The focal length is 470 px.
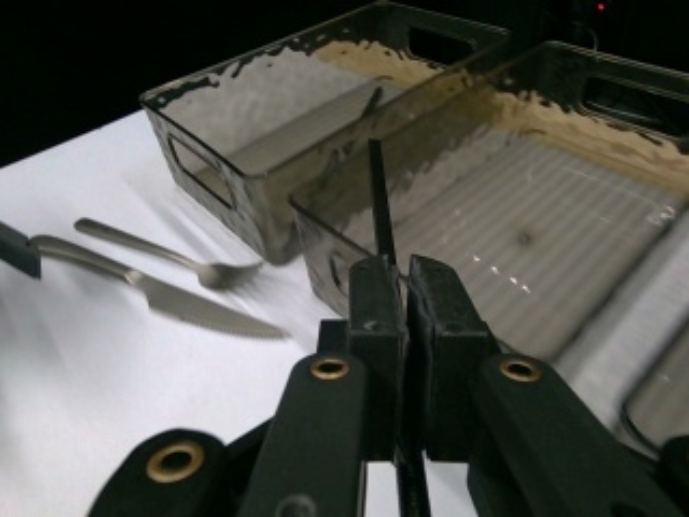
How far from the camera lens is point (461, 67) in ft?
1.133

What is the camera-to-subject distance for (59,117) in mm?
598

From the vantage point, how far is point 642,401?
22.7cm

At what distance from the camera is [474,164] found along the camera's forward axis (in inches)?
14.57

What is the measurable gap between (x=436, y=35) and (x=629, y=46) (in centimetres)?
121.6

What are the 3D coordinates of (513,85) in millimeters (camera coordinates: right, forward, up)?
(128, 352, 131)

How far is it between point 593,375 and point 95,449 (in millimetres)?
259

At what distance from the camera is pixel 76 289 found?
0.325 metres

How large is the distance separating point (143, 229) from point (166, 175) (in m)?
0.070

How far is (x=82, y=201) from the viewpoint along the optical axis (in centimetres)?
39.7

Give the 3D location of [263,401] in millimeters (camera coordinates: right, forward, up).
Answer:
(-43, 249, -76)

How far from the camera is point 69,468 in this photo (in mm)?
236

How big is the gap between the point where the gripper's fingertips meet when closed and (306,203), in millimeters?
151

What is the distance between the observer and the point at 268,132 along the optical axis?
441mm

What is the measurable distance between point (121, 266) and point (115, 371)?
0.285 ft

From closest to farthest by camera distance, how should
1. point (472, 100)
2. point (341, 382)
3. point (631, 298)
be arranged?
point (341, 382) < point (631, 298) < point (472, 100)

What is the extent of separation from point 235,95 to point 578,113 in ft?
0.921

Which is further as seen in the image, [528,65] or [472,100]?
[528,65]

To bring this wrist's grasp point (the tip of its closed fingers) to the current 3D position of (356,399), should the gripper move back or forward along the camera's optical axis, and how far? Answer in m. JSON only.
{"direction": "back", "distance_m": 0.051}

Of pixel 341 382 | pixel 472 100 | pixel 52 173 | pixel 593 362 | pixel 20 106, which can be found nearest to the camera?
pixel 341 382

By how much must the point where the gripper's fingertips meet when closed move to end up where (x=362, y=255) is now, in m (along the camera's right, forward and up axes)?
(-0.002, 0.102, 0.008)

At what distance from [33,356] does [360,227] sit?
0.717 ft

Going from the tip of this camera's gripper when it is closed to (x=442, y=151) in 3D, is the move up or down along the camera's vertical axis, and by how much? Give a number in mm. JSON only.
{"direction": "up", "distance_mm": 82}

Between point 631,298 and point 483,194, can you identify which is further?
point 483,194

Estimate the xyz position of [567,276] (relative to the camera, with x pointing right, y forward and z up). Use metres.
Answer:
(0.137, 0.286, -0.011)

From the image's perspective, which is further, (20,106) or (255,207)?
(20,106)

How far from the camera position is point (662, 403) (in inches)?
8.86
